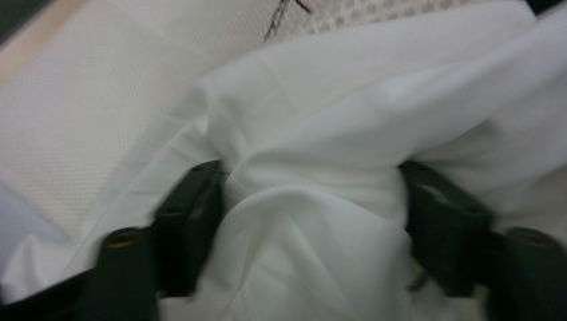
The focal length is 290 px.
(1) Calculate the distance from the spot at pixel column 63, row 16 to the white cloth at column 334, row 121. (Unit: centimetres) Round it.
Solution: About 29 cm
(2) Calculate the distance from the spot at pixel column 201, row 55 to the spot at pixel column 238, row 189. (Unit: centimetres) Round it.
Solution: About 17 cm
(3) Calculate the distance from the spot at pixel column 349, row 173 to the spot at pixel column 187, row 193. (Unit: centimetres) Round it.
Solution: About 5 cm
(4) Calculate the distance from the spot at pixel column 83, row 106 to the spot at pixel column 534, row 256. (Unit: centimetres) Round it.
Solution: About 27 cm
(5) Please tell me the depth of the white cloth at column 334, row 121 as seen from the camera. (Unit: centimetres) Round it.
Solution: About 9 cm
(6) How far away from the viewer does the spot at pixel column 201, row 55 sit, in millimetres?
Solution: About 234 mm
